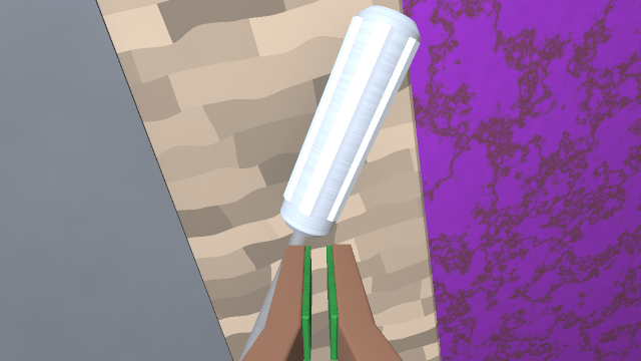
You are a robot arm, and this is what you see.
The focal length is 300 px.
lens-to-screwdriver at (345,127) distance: 9.6 centimeters
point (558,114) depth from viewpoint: 119.1 centimeters
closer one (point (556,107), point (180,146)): Point (180,146)
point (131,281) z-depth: 13.0 centimeters
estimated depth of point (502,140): 119.7 centimeters
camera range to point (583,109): 119.9 centimeters
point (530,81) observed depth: 112.1 centimeters
